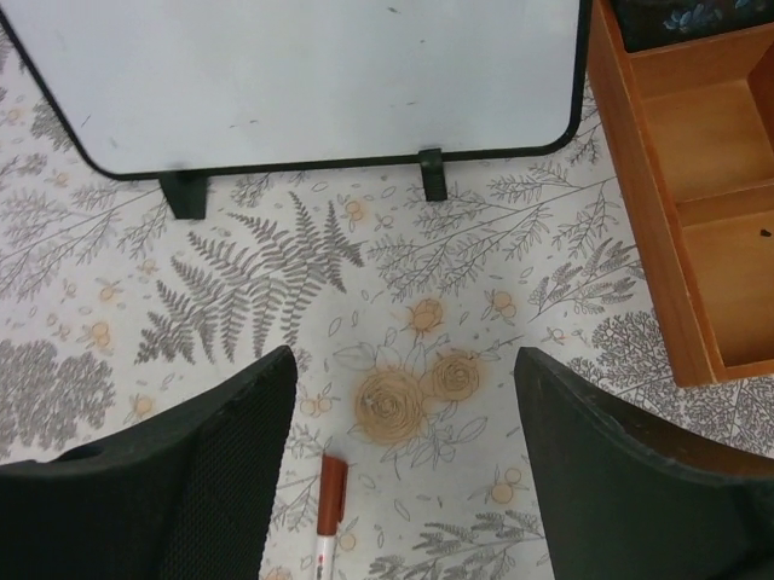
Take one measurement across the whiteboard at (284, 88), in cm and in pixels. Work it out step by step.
Physical size ≈ 29.5 cm
Edge pixels: (44, 88), (581, 88)
Size in pixels = 581 - 44 = 537 px
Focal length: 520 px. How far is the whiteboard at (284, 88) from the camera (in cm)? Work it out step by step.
Depth = focal length × physical size / size in pixels = 520 × 29.5 / 537 = 28.6 cm
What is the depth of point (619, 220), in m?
0.306
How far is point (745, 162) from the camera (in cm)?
30.0
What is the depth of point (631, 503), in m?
0.073
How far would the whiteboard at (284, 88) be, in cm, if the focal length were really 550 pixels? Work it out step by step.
Depth = focal length × physical size / size in pixels = 550 × 29.5 / 537 = 30.2 cm
